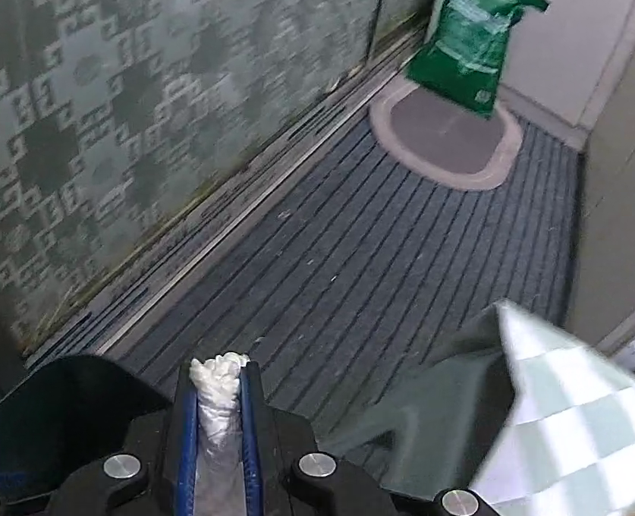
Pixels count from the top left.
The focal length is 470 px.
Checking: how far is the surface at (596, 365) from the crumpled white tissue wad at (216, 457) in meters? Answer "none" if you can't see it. 0.196 m
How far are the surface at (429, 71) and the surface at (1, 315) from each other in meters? 1.189 m
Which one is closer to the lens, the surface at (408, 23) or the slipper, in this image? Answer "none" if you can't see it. none
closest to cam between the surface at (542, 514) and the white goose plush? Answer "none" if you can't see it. none
